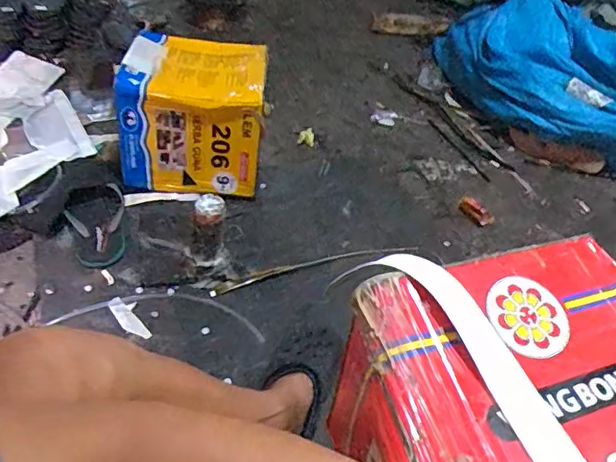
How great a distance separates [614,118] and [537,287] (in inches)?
36.92

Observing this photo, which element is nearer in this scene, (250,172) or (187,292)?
(187,292)

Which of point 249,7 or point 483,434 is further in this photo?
point 249,7

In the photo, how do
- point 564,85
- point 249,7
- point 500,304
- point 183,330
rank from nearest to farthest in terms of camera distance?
point 500,304 < point 183,330 < point 564,85 < point 249,7

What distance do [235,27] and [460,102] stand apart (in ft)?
2.765

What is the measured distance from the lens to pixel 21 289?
0.875m

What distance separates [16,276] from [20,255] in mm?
38

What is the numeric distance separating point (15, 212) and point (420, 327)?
80.9cm

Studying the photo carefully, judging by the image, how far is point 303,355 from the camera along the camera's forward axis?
2.789ft

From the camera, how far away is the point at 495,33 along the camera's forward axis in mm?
1335

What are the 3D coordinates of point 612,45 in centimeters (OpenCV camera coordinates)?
(64.8, -39.6, 115.2)

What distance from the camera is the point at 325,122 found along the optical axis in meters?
1.447

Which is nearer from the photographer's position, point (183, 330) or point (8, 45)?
point (183, 330)

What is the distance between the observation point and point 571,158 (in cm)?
127.3

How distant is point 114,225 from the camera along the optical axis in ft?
3.180

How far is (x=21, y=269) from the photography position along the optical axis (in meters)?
0.898

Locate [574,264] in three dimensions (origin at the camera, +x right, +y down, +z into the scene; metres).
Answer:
(0.225, 0.028, 0.456)

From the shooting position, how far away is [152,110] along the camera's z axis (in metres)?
0.920

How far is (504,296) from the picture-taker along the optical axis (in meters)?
0.423

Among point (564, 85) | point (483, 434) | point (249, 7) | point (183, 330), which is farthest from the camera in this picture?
point (249, 7)

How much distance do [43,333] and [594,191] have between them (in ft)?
3.966

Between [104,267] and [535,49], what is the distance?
3.530 feet

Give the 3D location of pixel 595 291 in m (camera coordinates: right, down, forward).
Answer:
(0.234, 0.049, 0.440)
